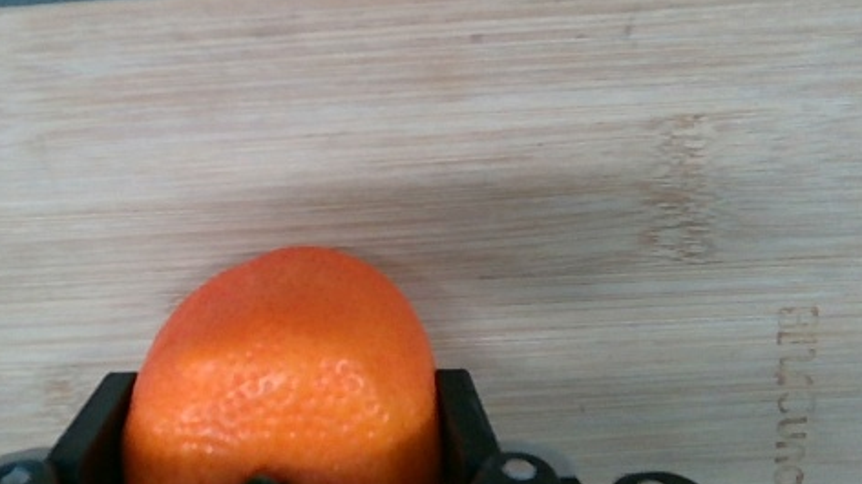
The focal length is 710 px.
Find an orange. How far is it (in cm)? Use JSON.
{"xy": [282, 435], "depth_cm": 12.4}
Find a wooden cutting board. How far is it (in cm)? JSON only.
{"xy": [627, 179], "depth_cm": 17.1}
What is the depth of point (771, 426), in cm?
18.1
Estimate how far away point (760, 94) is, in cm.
16.7
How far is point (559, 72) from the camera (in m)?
0.168
